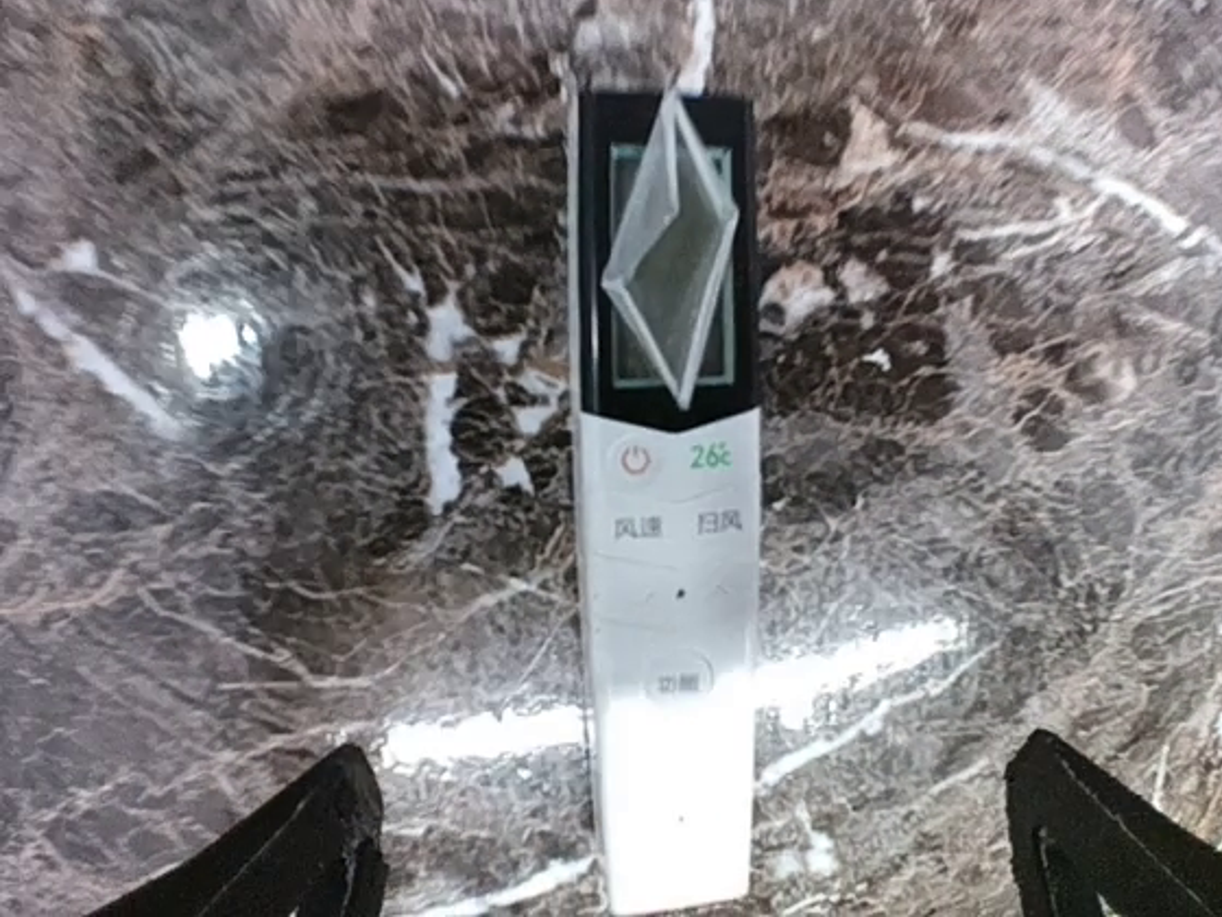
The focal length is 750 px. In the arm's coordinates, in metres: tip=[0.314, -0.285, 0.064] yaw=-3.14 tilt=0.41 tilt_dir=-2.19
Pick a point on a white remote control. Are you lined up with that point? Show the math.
White remote control: pixel (662, 234)
Going straight down, the gripper lands at: (654, 701)
Offset right in the image ≈ 0.003 m
Offset up in the image ≈ 0.077 m
Image right, in the arm's axes = (cos(yaw), sin(yaw)) = (cos(-3.14), sin(-3.14)) = (-1.000, -0.002)
Image up, in the arm's axes = (-sin(yaw), cos(yaw)) = (0.002, -1.000)
Move = offset right × image right + offset up × image up = 0.003 × (-1.000, -0.002) + 0.077 × (0.002, -1.000) = (-0.003, -0.077) m
New position = tip + move = (0.314, -0.285) + (-0.003, -0.077) = (0.311, -0.362) m
Length of the move = √((-0.003)² + (-0.077)²) = 0.077 m
Lined up (within 0.02 m)? 0.077 ≥ 0.02, so no
